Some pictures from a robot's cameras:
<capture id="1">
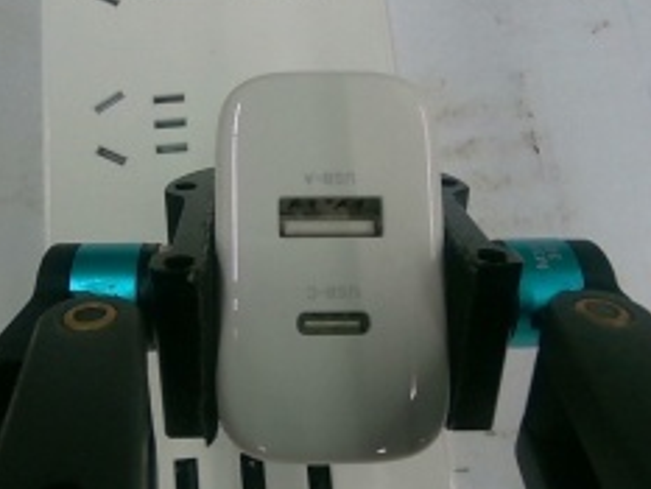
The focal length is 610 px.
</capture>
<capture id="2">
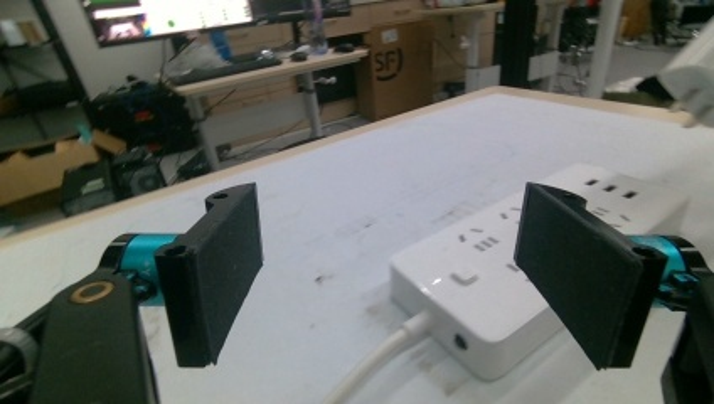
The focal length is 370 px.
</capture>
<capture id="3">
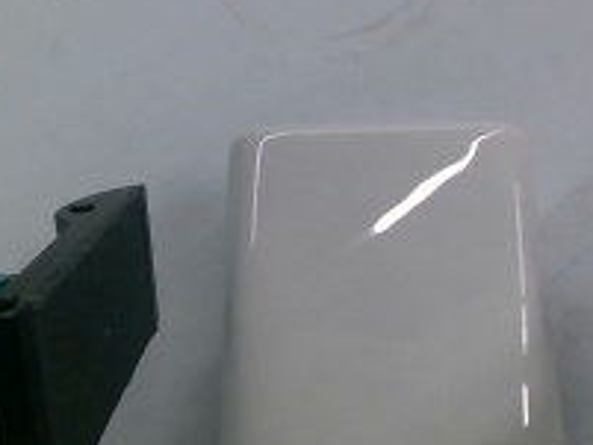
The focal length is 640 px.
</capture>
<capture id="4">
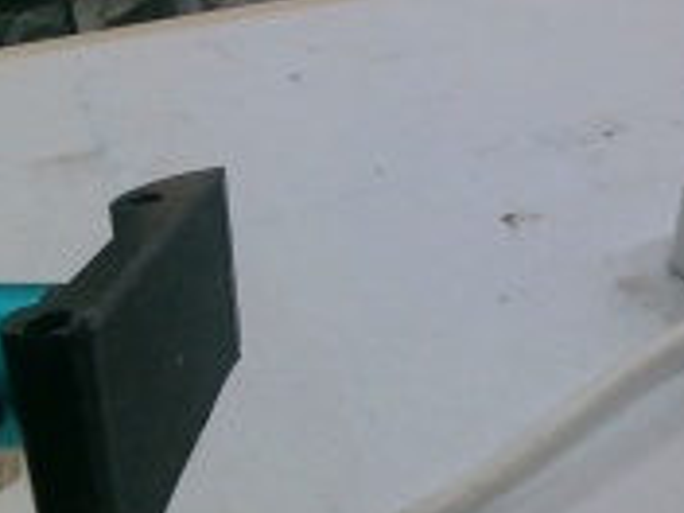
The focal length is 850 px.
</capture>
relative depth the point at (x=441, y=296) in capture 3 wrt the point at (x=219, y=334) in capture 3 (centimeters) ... -3
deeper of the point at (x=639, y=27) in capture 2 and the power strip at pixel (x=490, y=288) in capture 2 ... point at (x=639, y=27) in capture 2
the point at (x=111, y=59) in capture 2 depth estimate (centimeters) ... 250
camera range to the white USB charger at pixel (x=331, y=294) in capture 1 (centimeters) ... 9
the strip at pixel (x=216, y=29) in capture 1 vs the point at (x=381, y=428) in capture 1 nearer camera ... point at (x=381, y=428) in capture 1
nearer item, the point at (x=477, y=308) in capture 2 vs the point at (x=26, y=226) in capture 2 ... point at (x=477, y=308) in capture 2
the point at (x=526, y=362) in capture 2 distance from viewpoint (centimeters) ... 19
